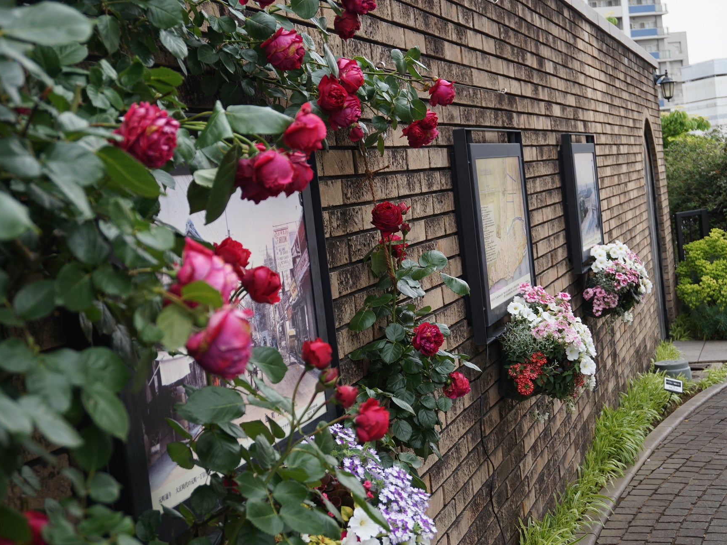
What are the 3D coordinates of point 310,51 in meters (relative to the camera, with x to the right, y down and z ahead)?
(-0.15, -0.62, 1.94)

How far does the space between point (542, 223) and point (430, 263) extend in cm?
241

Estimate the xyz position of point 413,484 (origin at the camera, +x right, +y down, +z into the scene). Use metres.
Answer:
(0.16, 0.67, 2.19)

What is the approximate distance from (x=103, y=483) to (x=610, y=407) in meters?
5.94

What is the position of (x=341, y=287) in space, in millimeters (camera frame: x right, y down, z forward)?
(-74, 50, 2294)

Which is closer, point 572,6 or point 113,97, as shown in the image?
point 113,97

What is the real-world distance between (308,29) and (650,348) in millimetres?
7229

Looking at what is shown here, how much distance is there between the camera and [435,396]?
9.42 feet

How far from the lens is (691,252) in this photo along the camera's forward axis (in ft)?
34.4

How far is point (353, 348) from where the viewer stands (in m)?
2.38

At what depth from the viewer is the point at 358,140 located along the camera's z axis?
2.29 metres

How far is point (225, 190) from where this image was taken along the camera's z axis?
1.10m

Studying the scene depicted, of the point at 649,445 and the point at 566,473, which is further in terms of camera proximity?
the point at 649,445

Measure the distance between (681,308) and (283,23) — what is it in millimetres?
10403

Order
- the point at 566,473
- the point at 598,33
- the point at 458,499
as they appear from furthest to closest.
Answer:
the point at 598,33, the point at 566,473, the point at 458,499

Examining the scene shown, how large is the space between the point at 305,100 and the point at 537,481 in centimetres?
307

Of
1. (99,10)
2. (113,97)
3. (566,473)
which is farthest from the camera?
(566,473)

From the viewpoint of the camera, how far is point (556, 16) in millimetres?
5487

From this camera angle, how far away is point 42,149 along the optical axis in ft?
2.89

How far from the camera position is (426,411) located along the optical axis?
93.3 inches

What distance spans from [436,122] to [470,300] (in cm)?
115

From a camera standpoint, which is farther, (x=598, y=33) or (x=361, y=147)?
(x=598, y=33)

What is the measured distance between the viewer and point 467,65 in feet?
11.7
